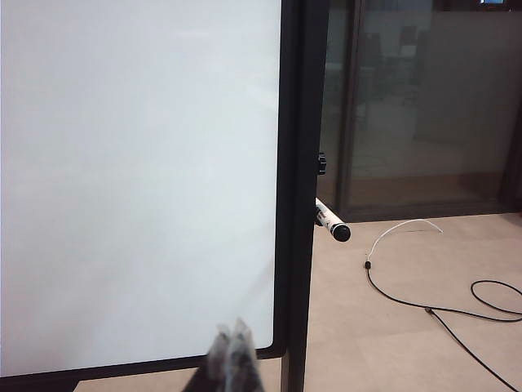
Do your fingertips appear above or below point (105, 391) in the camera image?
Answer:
above
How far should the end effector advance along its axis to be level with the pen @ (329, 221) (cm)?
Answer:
around 21.3 cm
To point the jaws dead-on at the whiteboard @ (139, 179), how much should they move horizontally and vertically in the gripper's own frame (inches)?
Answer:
left by 4.3 in and down by 3.2 in
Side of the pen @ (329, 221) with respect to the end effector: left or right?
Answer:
right
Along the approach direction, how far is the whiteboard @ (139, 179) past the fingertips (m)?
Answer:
around 0.229 m
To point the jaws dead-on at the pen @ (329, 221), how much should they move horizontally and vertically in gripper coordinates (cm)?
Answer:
right by 6.3 cm and down by 11.5 cm
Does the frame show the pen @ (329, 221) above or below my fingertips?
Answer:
above
